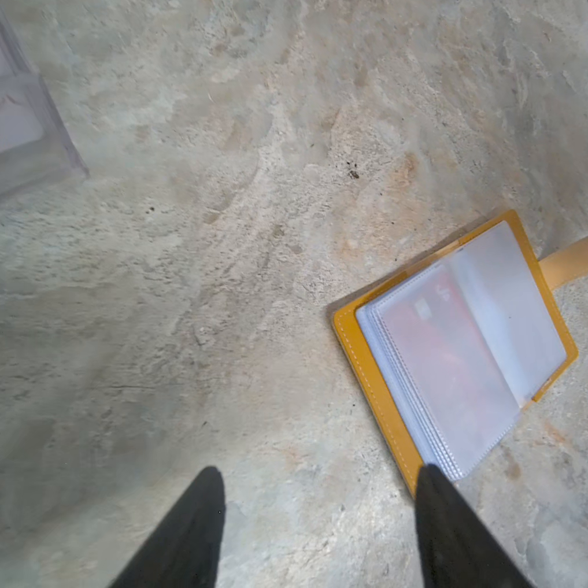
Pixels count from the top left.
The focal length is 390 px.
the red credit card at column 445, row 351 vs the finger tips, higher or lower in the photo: higher
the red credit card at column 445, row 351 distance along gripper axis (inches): 4.3
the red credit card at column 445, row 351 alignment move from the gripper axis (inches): 2.9 to the right; 1.9 down
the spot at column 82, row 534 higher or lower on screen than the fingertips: lower
